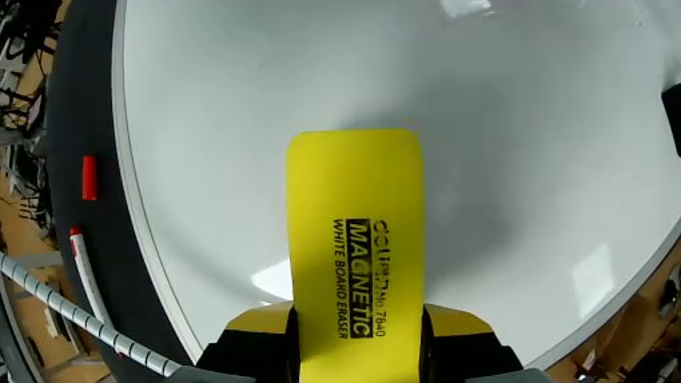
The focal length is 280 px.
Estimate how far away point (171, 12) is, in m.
0.168
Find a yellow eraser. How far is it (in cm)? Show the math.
Location: (354, 179)
Edge pixels: (291, 266), (423, 263)
Apparent size = √((423 - 291)² + (266 - 263)²) = 132 px
Actual size ≈ 4.4 cm
Distance = focal length · actual size / apparent size = 280 · 4.4 / 132 = 9.3 cm
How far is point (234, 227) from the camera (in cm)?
15.5
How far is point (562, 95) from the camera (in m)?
0.151
